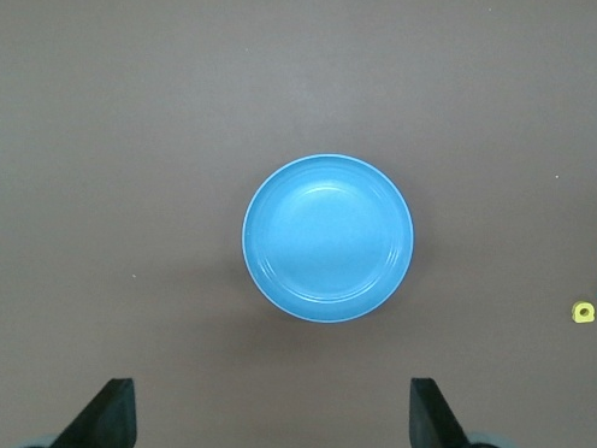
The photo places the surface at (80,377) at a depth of 59.2 centimetres.
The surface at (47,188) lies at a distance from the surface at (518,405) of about 64.3 centimetres.
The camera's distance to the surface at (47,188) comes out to 56.1 centimetres.
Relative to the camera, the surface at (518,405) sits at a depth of 59.1 centimetres.
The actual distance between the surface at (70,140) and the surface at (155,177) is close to 11.0 centimetres.
